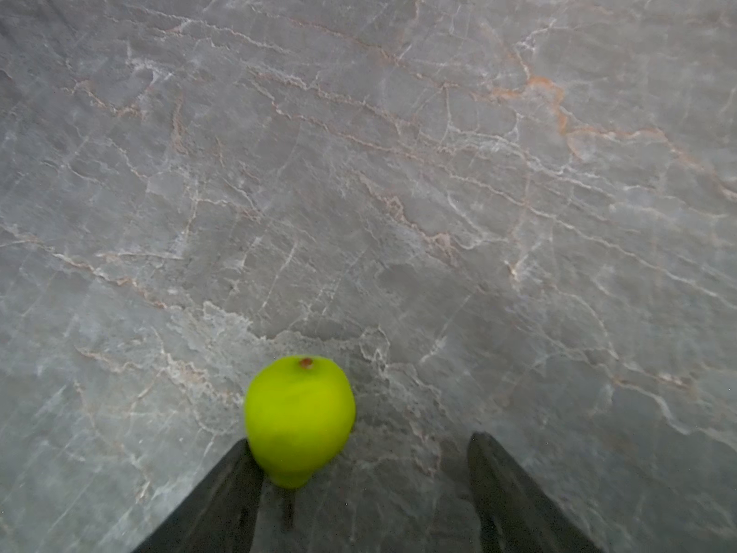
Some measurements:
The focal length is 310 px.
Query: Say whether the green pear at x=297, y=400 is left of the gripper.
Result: Yes
